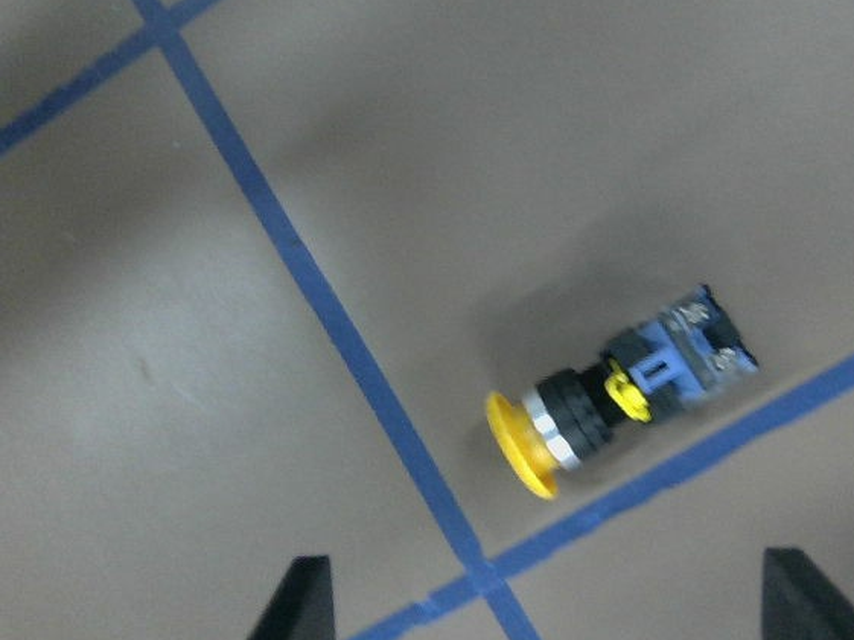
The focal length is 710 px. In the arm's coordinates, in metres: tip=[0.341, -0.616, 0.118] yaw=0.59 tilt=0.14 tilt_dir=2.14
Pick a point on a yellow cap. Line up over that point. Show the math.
Yellow cap: at (528, 456)
Spot straight below the gripper: (525, 480)
Offset right in the picture ≈ 0.002 m
Offset up in the picture ≈ 0.008 m
Picture right, in the arm's axes = (cos(yaw), sin(yaw)) = (cos(0.59), sin(0.59)) = (0.831, 0.556)
Picture up, in the arm's axes = (-sin(yaw), cos(yaw)) = (-0.556, 0.831)
Move = offset right × picture right + offset up × picture up = 0.002 × (0.831, 0.556) + 0.008 × (-0.556, 0.831) = (-0.003, 0.008) m
Goal = tip + move = (0.341, -0.616) + (-0.003, 0.008) = (0.338, -0.608) m
Length of the move = √((-0.003)² + 0.008²) = 0.009 m
Lined up already (within 0.02 m)? 0.009 < 0.02, so yes
